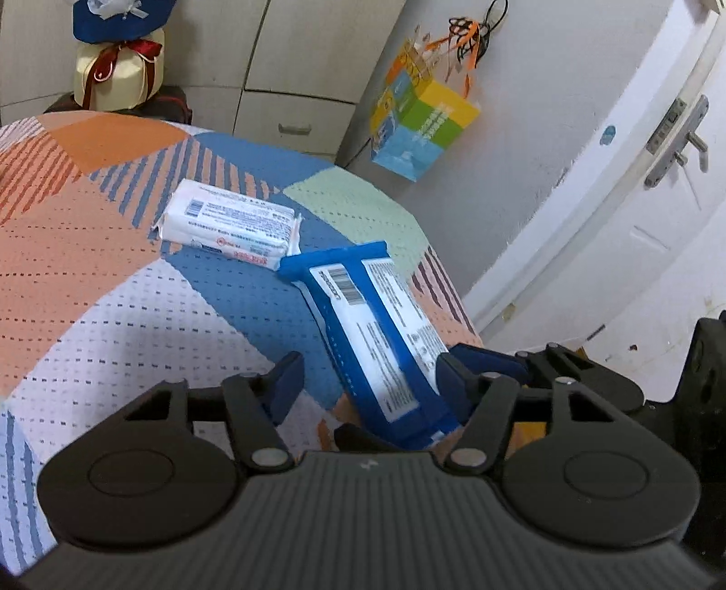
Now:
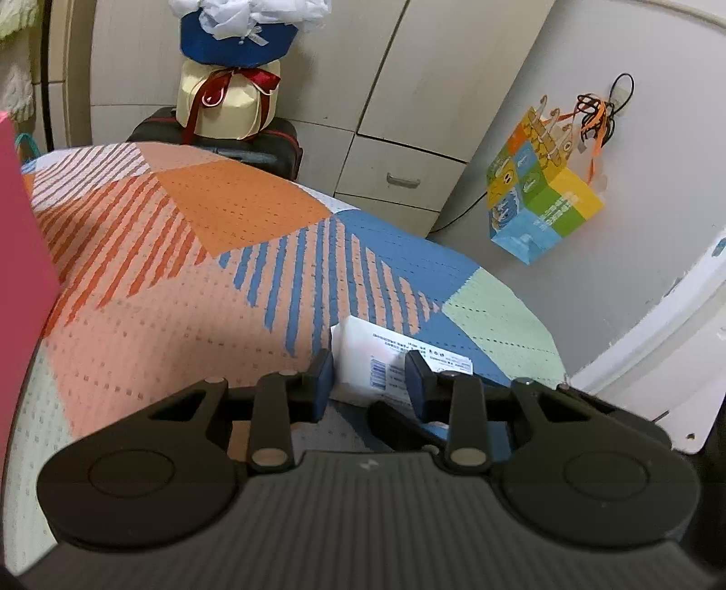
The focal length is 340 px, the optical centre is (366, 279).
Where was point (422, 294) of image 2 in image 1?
[263, 181]
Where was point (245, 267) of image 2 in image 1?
[109, 178]
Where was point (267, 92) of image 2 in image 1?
[151, 59]
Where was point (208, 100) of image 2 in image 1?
[99, 76]
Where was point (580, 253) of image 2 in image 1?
[465, 164]
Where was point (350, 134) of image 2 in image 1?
[237, 90]
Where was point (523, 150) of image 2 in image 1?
[400, 77]
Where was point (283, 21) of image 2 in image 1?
out of view
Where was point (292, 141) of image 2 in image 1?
[180, 103]
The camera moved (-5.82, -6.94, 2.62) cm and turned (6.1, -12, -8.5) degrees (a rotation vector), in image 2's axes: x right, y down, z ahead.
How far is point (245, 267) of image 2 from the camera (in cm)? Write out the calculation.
Same point in image 1: (109, 178)
Lens distortion: too large to triangulate
Depth ≈ 20.7 cm
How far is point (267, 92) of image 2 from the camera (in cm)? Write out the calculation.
Same point in image 1: (151, 59)
Lens distortion: too large to triangulate
Depth ≈ 49.3 cm
